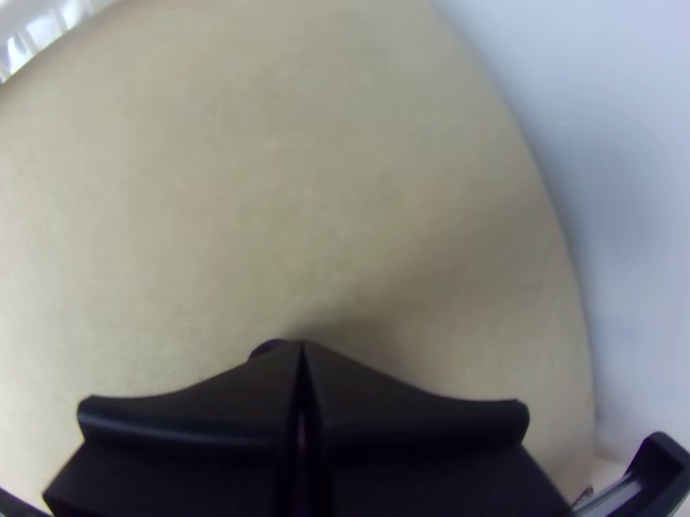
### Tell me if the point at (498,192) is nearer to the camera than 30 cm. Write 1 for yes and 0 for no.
1

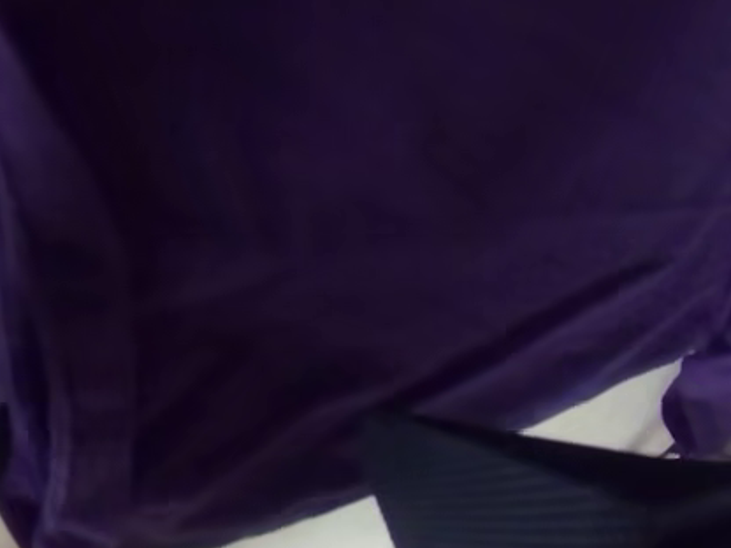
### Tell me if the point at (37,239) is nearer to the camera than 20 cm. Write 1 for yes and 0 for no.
1

